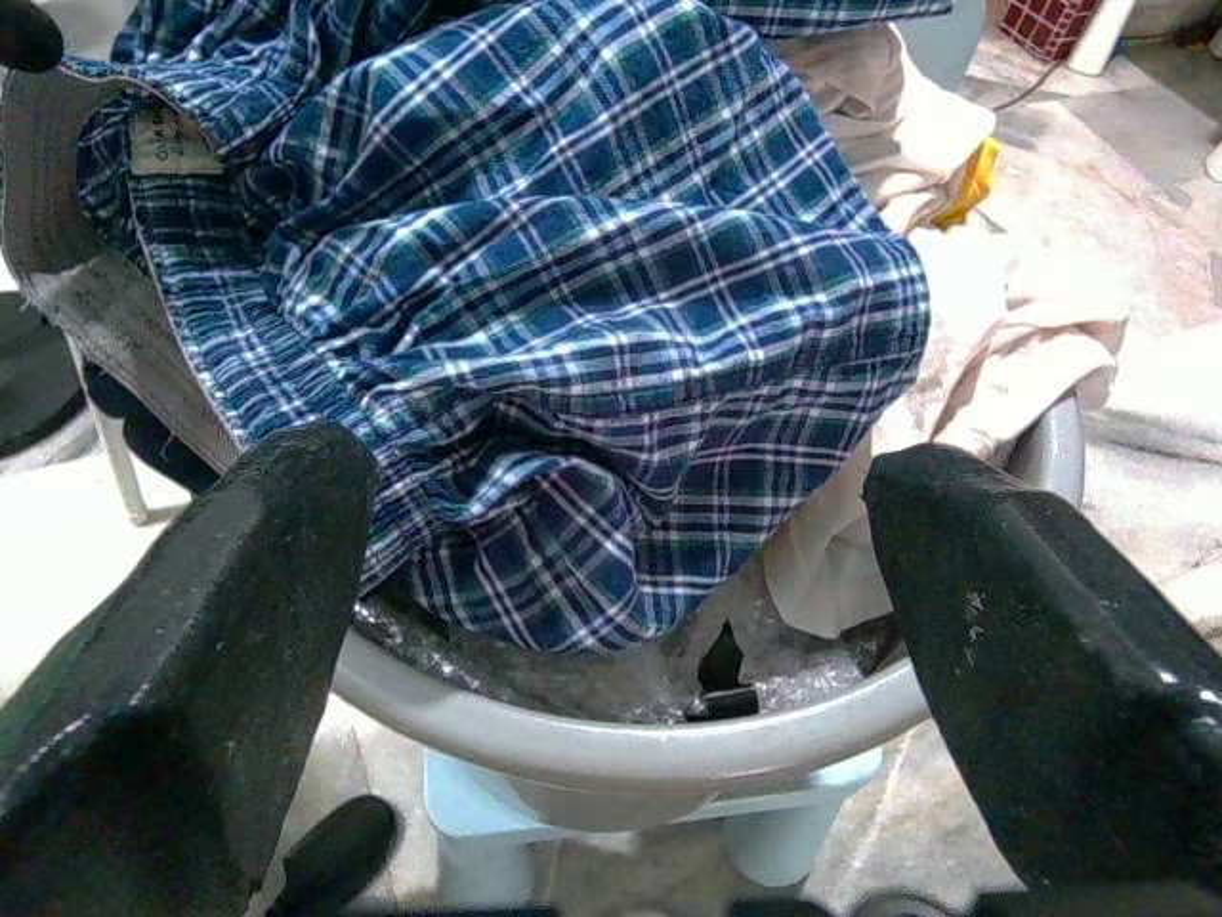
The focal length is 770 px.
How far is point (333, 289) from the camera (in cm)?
20.7
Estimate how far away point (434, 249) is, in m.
0.19
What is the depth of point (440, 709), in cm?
20.3
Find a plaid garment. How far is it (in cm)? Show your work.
Pixel: (558, 247)
Edge pixels: (174, 325), (925, 325)
Apparent size = 925 - 174 = 751 px
Real size ≈ 20.7 cm
Distance from the camera = focal length * real size / apparent size = 770 * 20.7 / 751 = 21.2 cm
